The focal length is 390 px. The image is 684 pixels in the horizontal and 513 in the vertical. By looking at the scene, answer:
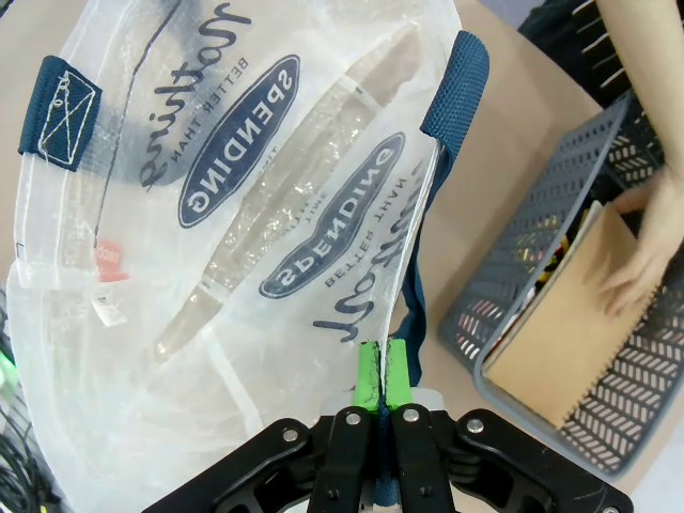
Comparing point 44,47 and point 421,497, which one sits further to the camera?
point 44,47

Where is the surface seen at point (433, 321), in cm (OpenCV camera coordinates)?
(9.0, 5.7, 37.5)

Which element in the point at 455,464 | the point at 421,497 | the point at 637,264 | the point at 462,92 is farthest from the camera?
the point at 637,264

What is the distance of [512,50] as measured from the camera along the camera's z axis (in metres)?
0.365

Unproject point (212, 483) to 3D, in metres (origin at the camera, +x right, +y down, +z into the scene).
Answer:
(-0.030, 0.050, 0.075)

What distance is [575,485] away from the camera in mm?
65

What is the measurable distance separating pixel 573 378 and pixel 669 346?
0.418 feet

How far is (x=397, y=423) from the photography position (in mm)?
95

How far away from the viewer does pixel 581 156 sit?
0.974 feet

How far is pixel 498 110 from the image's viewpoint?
0.370 meters

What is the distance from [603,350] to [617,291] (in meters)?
0.080

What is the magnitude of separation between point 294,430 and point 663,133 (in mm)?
374

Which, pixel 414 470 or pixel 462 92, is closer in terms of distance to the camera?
pixel 414 470

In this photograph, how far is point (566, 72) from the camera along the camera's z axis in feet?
1.255

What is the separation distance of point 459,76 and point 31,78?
502mm

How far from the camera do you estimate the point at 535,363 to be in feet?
1.272

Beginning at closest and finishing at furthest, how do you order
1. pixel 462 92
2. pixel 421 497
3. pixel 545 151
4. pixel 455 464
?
pixel 421 497 → pixel 455 464 → pixel 462 92 → pixel 545 151

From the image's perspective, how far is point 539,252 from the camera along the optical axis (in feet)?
0.911

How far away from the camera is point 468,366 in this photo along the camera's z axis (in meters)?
0.288

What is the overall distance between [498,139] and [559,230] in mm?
147

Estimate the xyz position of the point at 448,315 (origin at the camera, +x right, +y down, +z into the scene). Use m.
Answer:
(0.102, 0.050, 0.365)

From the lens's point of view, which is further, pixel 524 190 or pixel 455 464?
pixel 524 190

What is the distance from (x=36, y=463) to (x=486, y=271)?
2.636ft
